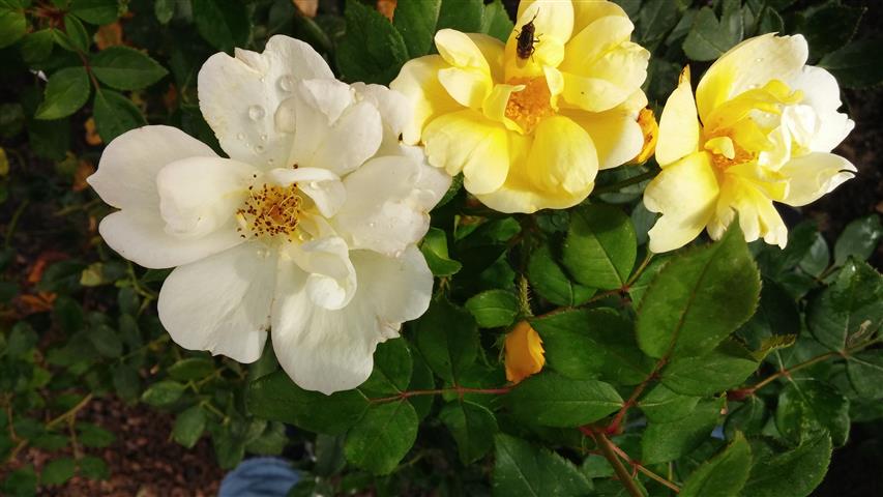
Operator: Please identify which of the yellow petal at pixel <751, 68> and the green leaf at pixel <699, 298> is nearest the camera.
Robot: The green leaf
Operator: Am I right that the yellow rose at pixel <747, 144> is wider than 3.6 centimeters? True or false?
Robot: True
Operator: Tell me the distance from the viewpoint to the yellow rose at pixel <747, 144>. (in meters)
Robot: About 0.246 meters
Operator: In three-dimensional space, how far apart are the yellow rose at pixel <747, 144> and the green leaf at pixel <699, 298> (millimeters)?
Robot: About 47 millimeters
